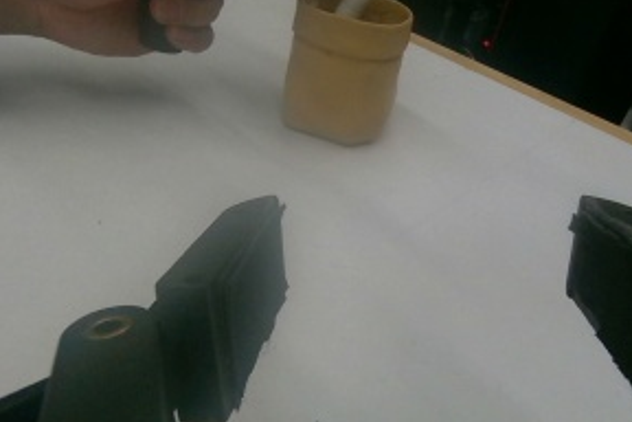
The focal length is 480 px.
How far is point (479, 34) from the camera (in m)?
1.975
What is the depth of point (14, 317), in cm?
15.6
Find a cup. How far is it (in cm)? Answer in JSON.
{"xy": [347, 49], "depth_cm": 25.9}
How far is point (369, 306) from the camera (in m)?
0.196
